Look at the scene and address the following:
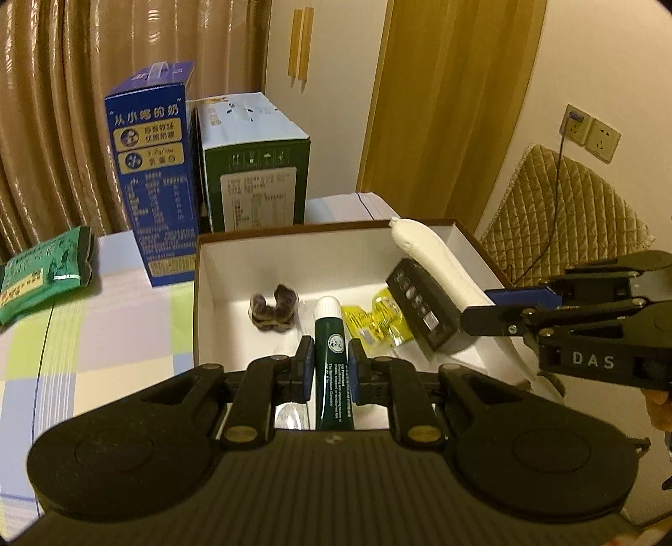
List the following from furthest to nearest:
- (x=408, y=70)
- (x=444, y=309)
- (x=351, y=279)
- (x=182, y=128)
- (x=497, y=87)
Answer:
(x=497, y=87) > (x=408, y=70) > (x=351, y=279) > (x=444, y=309) > (x=182, y=128)

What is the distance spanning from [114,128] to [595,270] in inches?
17.12

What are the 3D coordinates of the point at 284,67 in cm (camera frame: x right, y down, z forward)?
(-16.3, -66.7, 87.6)

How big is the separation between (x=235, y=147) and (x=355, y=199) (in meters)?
0.359

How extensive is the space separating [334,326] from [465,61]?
2.213 feet

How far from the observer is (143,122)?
0.840 ft

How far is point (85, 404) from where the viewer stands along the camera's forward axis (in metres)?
0.260

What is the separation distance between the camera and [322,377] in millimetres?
131

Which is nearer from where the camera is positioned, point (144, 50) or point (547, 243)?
point (547, 243)

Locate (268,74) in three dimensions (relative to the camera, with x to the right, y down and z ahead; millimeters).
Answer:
(-253, -754, 1035)

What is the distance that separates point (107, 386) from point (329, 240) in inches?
13.16

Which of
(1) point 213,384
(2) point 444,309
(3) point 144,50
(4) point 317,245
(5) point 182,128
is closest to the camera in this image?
(1) point 213,384

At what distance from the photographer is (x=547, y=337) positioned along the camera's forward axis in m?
0.114

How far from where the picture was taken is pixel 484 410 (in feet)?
0.208

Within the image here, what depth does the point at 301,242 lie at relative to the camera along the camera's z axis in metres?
0.371

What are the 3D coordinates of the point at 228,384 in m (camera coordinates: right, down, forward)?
(-0.033, 0.037, 0.091)

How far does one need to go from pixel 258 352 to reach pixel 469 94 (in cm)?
69.2

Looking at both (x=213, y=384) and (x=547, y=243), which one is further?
(x=547, y=243)

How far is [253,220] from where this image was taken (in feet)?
1.284

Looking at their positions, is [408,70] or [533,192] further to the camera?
[533,192]

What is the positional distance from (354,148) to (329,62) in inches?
9.50

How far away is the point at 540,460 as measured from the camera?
0.043m

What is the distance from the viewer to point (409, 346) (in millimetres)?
389
